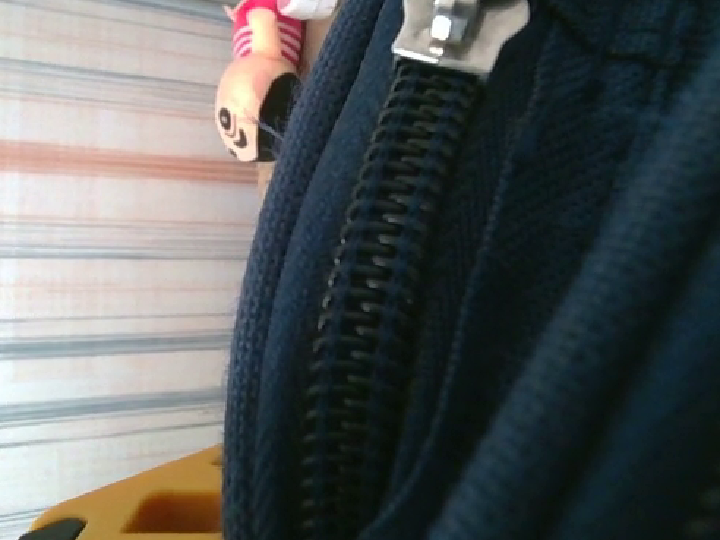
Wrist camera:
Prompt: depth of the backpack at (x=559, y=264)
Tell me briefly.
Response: The backpack at (x=559, y=264) appears at a camera distance of 0.080 meters.

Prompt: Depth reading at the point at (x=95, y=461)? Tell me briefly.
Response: The point at (x=95, y=461) appears at a camera distance of 0.624 meters.

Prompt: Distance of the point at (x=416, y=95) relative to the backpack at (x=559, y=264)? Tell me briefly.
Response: The distance from the backpack at (x=559, y=264) to the point at (x=416, y=95) is 0.031 meters.

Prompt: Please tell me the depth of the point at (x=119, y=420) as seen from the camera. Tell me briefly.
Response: The point at (x=119, y=420) sits 0.639 meters from the camera.

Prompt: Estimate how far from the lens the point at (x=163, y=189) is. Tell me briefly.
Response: The distance between the lens and the point at (x=163, y=189) is 0.680 meters.

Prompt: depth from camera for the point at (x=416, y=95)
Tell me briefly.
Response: From the viewpoint of this photo, the point at (x=416, y=95) is 0.080 meters away.

